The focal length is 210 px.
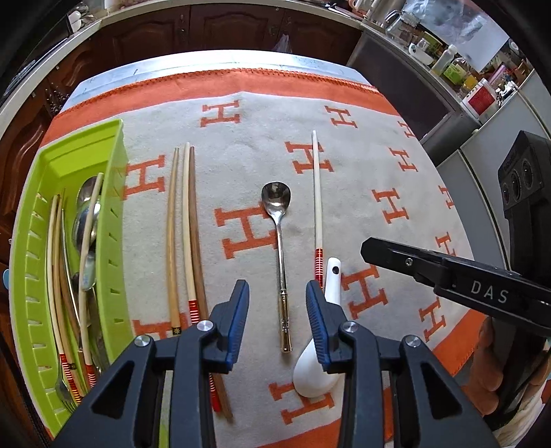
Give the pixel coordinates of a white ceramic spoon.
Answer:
(317, 368)

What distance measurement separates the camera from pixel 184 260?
148 mm

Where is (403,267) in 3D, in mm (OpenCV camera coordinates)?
(77, 20, 109)

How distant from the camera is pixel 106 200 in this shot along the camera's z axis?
0.367 ft

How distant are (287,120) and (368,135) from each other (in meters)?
0.13

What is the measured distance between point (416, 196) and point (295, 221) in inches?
7.70

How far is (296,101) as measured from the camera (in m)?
0.26

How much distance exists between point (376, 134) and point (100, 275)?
366 mm

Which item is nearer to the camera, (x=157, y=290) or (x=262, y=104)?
(x=157, y=290)

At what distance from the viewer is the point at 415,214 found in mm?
232

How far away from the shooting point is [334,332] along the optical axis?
7.5cm

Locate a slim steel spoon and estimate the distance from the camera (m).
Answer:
(279, 241), 0.171 m

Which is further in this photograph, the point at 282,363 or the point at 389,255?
the point at 282,363

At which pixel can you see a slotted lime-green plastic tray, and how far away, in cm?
(115,221), 13.2 cm

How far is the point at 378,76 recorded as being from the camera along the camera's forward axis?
1.988 feet

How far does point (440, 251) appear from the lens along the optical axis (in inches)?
8.72

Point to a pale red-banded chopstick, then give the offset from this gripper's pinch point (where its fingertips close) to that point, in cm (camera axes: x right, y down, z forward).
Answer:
(316,200), offset (4.1, -6.7, 6.7)

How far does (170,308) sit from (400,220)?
25.1cm

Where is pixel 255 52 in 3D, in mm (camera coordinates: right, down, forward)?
(-38, -370, 314)

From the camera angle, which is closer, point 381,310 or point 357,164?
point 381,310

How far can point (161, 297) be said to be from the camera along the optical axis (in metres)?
0.14
